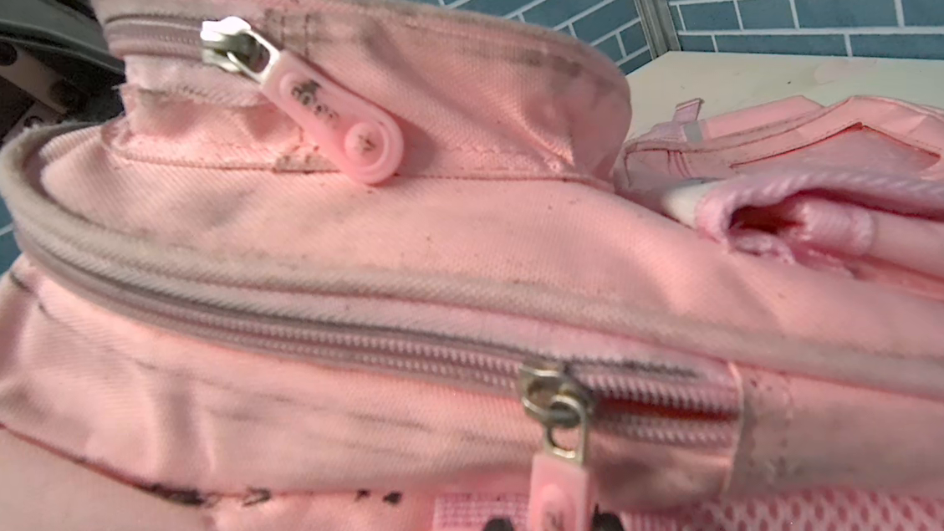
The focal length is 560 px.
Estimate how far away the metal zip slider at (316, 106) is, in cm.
11.5
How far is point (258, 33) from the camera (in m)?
0.11
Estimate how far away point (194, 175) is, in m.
0.12
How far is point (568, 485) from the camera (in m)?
0.09
